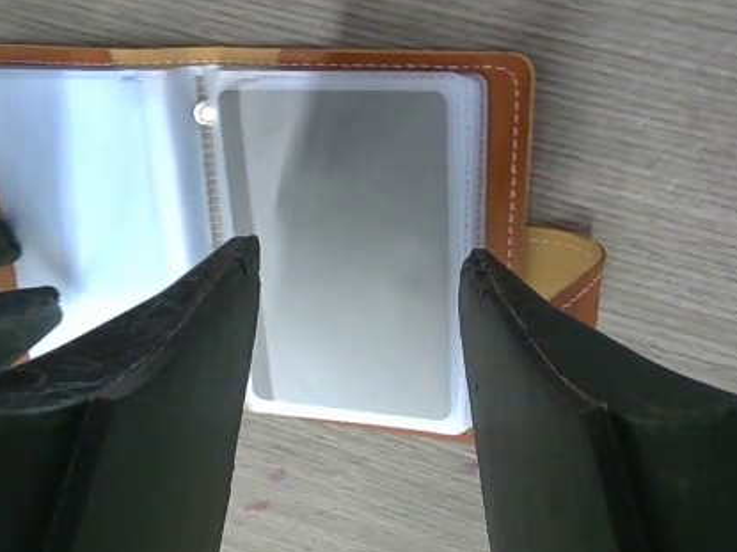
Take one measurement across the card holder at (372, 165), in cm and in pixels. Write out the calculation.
True size: about 15.4 cm
Edges: (19, 236), (596, 245)
Apparent size = sqrt((596 - 19)^2 + (245 - 236)^2) = 577 px
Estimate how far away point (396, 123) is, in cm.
15.5
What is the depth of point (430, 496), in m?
0.198
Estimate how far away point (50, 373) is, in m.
0.078
